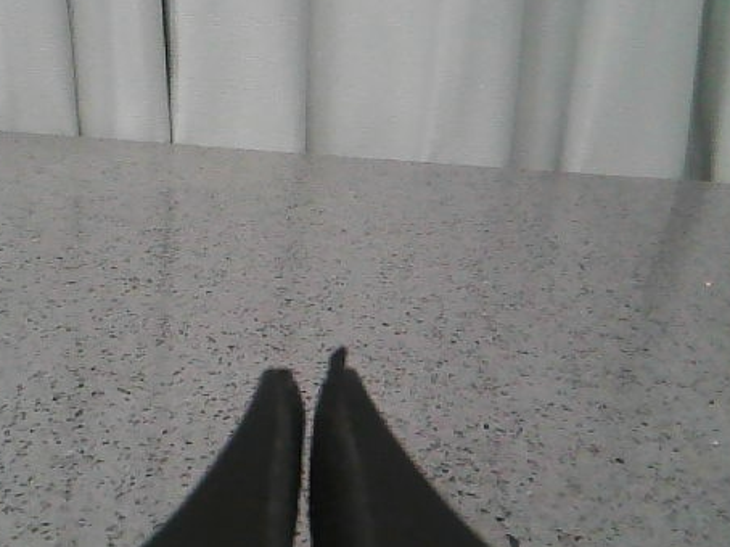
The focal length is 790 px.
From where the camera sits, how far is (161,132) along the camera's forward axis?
1.960 ft

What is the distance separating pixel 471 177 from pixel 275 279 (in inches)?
9.04

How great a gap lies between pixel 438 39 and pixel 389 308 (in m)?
0.271

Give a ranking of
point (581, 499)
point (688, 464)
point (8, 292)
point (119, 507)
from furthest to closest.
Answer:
point (8, 292) > point (688, 464) > point (581, 499) > point (119, 507)

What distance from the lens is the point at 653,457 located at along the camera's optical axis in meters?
0.294

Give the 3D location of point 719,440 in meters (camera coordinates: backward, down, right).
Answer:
(-0.309, 0.060, 0.129)

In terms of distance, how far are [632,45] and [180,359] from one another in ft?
1.393

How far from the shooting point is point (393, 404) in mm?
307

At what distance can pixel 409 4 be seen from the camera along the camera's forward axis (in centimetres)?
57.6

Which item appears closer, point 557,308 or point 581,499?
point 581,499

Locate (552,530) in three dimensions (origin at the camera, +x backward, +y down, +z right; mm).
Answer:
(-255, 77, 56)

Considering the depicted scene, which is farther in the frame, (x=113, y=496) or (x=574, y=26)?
(x=574, y=26)

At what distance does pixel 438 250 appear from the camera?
17.82 inches

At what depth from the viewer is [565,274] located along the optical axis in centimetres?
43.8

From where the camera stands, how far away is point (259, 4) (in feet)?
1.832

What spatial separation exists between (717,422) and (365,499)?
0.898ft

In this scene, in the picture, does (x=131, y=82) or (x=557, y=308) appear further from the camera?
(x=131, y=82)

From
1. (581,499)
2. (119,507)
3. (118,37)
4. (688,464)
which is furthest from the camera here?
(118,37)

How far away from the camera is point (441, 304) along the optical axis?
1.278 ft

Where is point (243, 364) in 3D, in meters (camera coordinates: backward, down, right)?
(-0.323, 0.037, -0.049)

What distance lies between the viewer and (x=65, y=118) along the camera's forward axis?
0.591 meters

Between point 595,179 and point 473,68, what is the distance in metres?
0.123

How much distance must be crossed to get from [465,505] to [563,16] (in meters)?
0.437
